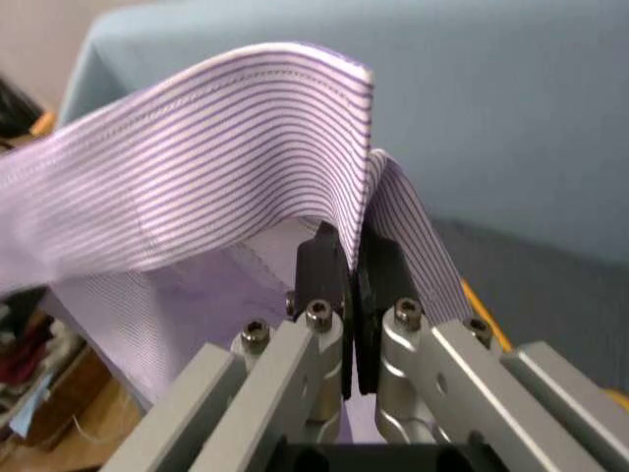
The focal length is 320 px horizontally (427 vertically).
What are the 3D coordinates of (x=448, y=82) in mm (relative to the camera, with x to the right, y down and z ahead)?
(237, -201, 550)

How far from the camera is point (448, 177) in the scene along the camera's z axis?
0.659 m

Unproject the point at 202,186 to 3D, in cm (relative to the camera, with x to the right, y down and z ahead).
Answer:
(-4.0, -1.4, 12.0)

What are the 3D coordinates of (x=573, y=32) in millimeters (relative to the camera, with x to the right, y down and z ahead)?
(349, -204, 423)

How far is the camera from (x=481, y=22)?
0.475m

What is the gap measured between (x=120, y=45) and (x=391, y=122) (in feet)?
3.248

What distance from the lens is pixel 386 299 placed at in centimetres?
9.5

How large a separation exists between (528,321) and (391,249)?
555 millimetres

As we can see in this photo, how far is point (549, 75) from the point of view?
18.21 inches

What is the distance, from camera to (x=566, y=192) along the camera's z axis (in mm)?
542

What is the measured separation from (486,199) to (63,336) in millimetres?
1566

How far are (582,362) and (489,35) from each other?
1.303ft

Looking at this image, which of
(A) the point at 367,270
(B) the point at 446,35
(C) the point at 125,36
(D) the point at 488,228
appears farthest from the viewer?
(C) the point at 125,36

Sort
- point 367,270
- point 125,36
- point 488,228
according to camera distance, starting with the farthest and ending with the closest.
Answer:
point 125,36 > point 488,228 > point 367,270

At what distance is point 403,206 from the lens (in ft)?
0.421

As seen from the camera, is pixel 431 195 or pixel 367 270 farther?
pixel 431 195

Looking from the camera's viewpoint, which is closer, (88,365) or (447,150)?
(447,150)

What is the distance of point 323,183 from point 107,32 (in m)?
1.352

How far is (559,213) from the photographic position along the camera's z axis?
569 millimetres

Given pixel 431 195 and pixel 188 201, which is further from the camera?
pixel 431 195

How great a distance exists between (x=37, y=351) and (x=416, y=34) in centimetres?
160.2

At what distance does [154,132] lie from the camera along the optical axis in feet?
0.383

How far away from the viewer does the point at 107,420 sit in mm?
1286
